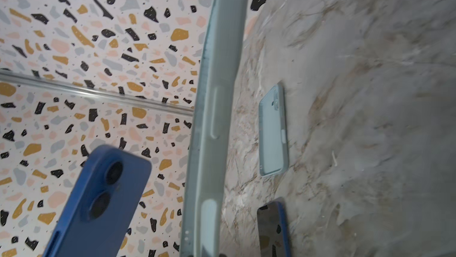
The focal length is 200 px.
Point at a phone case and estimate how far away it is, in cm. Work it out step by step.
Position in the image: (273, 150)
Endpoints: (272, 87), (274, 175)
Size in the image = √((274 - 272)² + (175 - 87)²) = 88 px
Real size ≈ 15.0 cm
Depth = focal length × real size / size in the image = 200 × 15.0 / 88 = 34.1 cm
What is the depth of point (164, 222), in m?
0.805
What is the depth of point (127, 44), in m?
0.649
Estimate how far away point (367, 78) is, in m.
0.205
